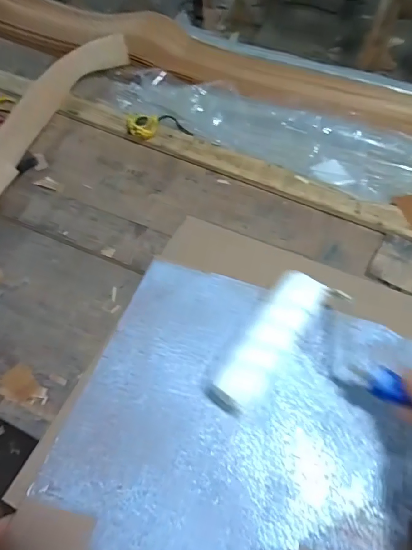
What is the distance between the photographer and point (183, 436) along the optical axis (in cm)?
54.2

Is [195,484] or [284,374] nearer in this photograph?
[195,484]

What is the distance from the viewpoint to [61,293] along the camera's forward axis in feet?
2.34

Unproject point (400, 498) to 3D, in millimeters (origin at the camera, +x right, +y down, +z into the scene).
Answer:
(263, 303, 490)

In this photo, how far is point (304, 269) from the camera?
2.297 feet

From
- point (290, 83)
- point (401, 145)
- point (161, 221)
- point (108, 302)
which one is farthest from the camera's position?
point (290, 83)

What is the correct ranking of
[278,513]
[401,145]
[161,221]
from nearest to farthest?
1. [278,513]
2. [161,221]
3. [401,145]

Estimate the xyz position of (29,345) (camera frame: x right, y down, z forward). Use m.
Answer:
(-0.328, 0.131, 0.671)

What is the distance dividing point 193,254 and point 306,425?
1.234 feet

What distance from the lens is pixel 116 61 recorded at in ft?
3.50

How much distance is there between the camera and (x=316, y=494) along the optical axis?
1.637 feet

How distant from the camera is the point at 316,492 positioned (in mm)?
500

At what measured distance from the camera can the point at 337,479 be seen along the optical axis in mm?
506

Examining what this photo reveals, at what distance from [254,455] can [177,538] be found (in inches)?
5.75

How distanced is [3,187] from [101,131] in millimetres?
314

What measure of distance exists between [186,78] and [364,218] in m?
0.65

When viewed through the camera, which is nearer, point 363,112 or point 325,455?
point 325,455

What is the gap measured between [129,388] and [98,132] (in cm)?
73.8

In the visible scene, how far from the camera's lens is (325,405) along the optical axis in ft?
1.82

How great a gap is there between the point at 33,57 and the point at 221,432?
1379 millimetres

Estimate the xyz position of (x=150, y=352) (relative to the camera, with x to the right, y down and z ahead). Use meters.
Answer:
(-0.094, 0.131, 0.612)

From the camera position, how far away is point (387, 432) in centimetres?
52.9

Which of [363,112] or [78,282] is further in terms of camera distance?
[363,112]
